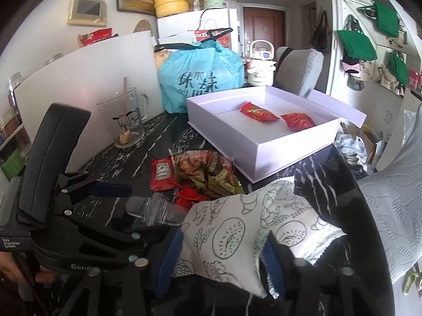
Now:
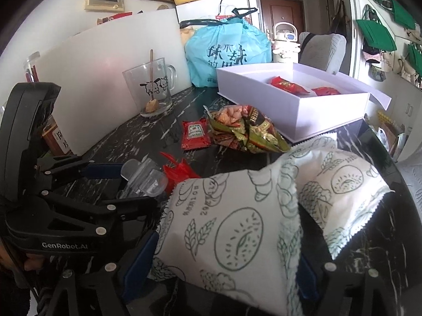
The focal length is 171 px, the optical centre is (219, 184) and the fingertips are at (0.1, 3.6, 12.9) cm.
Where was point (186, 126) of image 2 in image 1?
[155, 165]
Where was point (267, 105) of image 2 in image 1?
[229, 145]
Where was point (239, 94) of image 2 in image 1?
[206, 128]
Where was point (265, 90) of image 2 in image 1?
[227, 131]
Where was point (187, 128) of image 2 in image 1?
[155, 167]
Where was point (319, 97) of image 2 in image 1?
[281, 136]
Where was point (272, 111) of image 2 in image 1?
[234, 151]
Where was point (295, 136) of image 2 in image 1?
[254, 176]
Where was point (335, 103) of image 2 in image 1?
[299, 139]
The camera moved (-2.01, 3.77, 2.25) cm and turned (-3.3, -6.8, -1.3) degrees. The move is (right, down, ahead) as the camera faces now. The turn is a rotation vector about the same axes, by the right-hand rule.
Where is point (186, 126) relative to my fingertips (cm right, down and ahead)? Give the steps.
In image 1: (155, 165)
Lens distortion: small
Without the rotation = (155, 165) rotated by (3.3, 6.8, 1.3) degrees = (177, 155)
Disparity in y = 155 − 126 = 29 px
Pixels from centre = 155 − 184 = -29 px
Depth = (focal length × move down − pixels from centre × move ahead) / disparity = (171 × 3.77 − (-29) × 2.25) / 29 = (644.67 − (-65.25)) / 29 = 709.92 / 29 = 24.5 cm
Right of the camera ≈ -5.0 cm
Down from the camera ≈ -8.7 cm
Offset = (right, down, depth) − fingertips = (-5.0, -8.7, 24.5) − (0.1, 3.6, 12.9) = (-5.1, -12.3, 11.6) cm
Between the fingers? no
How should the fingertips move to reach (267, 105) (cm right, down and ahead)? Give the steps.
In image 1: (229, 145)
Lens distortion: too large to triangulate
Depth by eye ≈ 20.6 cm
Right of the camera ≈ 6.4 cm
Down from the camera ≈ -10.6 cm
Offset = (right, down, depth) − fingertips = (6.4, -10.6, 20.6) − (0.1, 3.6, 12.9) = (6.3, -14.2, 7.7) cm
Between the fingers? no
